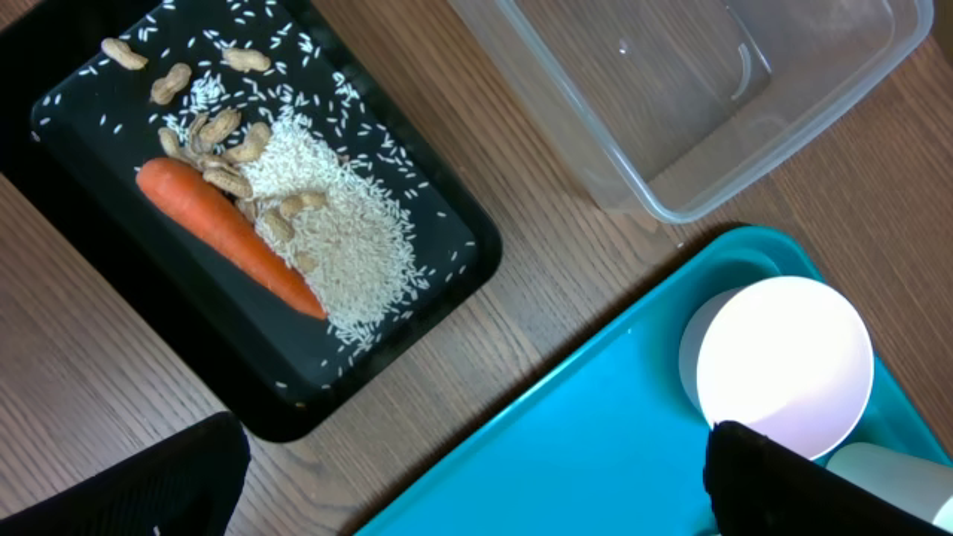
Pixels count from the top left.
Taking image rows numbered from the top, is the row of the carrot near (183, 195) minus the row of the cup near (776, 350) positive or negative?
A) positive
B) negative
B
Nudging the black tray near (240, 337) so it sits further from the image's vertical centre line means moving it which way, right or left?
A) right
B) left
B
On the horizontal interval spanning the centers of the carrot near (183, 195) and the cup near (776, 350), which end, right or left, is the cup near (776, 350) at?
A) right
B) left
A
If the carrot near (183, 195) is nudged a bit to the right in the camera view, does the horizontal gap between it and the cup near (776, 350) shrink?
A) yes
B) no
A
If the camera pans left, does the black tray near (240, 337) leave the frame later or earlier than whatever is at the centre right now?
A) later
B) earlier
A
